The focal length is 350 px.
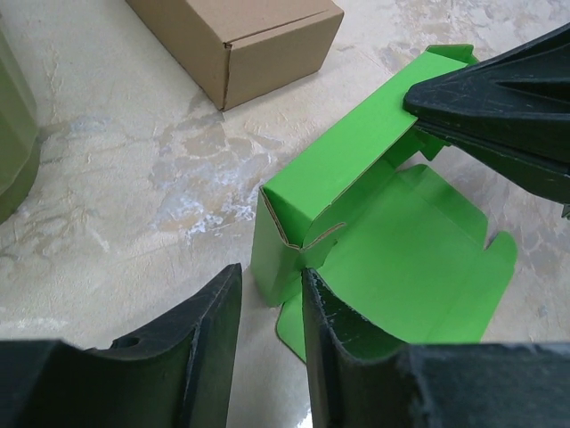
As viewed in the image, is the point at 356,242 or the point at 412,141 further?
the point at 412,141

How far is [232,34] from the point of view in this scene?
0.190m

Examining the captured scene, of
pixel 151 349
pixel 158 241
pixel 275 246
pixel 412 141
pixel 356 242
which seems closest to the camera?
pixel 151 349

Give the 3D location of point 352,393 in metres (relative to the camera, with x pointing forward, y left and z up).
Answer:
(0.049, -0.009, -0.025)

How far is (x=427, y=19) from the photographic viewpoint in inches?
13.42

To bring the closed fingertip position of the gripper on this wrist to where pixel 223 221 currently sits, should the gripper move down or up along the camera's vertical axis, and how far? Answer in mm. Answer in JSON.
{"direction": "up", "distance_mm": 22}

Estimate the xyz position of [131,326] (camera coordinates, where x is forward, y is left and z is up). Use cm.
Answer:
(16.6, 7.7, -5.3)

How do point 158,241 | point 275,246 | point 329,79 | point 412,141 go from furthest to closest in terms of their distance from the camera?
1. point 329,79
2. point 412,141
3. point 158,241
4. point 275,246

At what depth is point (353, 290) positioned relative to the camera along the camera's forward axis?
0.660 feet

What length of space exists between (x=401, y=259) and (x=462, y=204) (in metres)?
0.071

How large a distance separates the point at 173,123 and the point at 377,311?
16.9 centimetres

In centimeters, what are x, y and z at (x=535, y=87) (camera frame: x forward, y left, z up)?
(13.6, -9.7, 5.1)

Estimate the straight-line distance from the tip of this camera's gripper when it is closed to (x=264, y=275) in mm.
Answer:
15

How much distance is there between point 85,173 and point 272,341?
138 millimetres

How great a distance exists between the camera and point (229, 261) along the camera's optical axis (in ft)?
0.626

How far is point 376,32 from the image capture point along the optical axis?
1.020 ft

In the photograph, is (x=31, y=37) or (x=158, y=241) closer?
(x=158, y=241)

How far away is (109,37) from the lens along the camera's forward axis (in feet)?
0.774

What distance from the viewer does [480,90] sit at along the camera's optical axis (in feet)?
0.470

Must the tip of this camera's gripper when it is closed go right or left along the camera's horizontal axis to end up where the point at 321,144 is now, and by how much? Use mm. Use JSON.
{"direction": "right", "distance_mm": 20}

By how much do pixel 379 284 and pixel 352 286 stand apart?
1.8 cm

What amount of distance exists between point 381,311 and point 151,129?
0.176 meters

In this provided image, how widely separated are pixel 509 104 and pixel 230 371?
145 millimetres

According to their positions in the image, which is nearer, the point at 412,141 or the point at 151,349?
the point at 151,349

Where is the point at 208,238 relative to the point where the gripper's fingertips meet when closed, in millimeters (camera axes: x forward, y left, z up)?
(45, 37, 12)

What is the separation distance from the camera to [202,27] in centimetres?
19.3

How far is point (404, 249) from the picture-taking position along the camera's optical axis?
221 millimetres
